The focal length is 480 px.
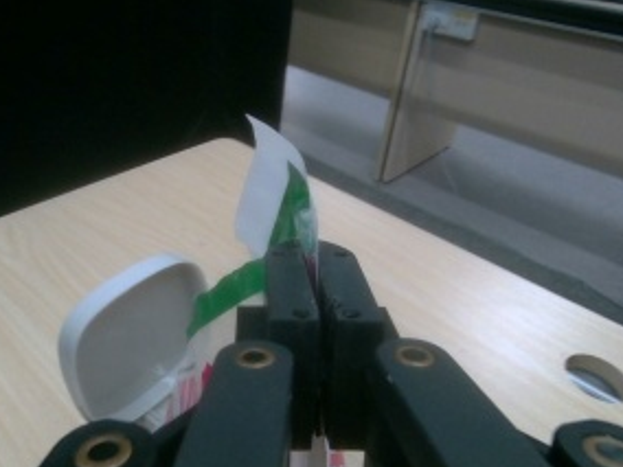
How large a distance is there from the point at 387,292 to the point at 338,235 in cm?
9.7

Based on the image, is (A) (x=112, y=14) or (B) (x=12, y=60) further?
(A) (x=112, y=14)

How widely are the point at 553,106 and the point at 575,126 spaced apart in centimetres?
8.7

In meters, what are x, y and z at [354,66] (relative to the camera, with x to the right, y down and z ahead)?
(0.155, -0.626, 1.834)

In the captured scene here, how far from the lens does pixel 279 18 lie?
4.388ft

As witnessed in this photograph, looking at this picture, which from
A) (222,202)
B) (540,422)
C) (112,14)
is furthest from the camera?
(112,14)

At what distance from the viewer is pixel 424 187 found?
2.016 meters

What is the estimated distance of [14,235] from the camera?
46.7cm

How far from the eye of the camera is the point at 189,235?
50.4 cm

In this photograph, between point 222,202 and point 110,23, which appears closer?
point 222,202

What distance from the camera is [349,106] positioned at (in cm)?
260.8

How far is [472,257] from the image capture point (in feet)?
1.758

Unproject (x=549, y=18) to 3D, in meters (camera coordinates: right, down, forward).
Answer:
(0.470, -0.428, 1.013)

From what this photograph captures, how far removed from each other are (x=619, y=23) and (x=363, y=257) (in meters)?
0.783

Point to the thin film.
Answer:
(279, 202)

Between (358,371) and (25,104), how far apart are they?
1.041 metres

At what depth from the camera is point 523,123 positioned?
161.6 centimetres

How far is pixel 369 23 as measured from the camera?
171.8 cm

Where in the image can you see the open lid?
[130, 349]
